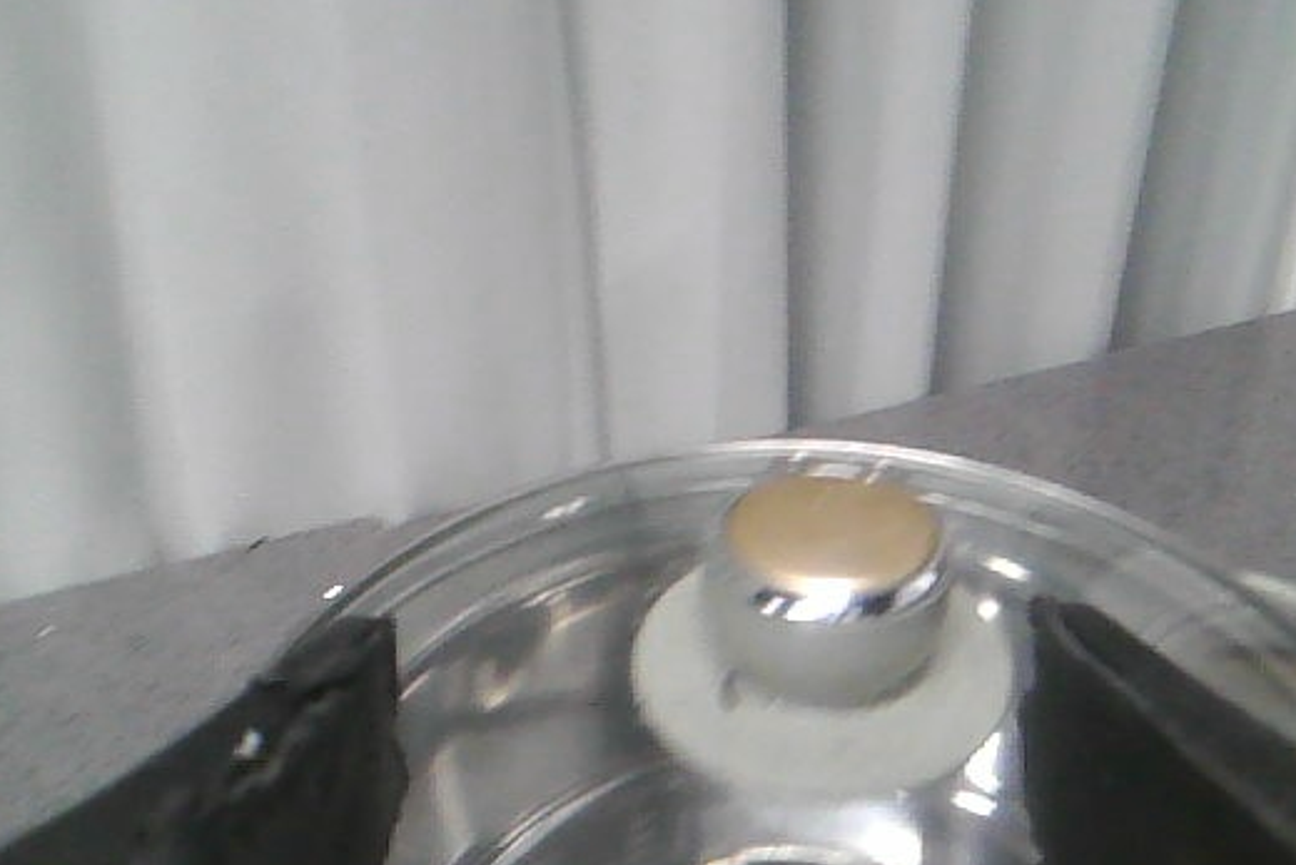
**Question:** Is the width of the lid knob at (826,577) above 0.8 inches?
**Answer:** yep

